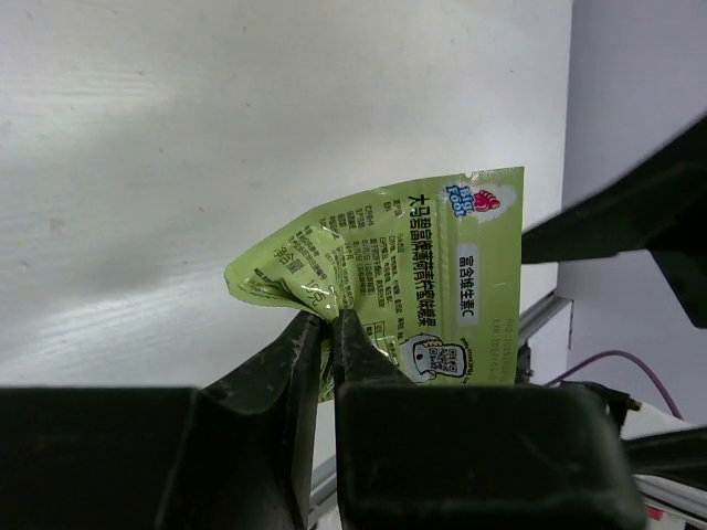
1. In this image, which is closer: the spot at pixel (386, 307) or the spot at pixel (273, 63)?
spot at pixel (386, 307)
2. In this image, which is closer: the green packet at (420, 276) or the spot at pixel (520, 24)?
green packet at (420, 276)
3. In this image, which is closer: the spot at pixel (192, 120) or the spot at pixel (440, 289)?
spot at pixel (440, 289)
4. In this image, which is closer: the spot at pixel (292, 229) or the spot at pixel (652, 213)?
spot at pixel (292, 229)
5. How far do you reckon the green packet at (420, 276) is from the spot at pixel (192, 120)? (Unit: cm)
14.3
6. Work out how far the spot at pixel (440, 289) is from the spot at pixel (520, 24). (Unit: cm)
45.0
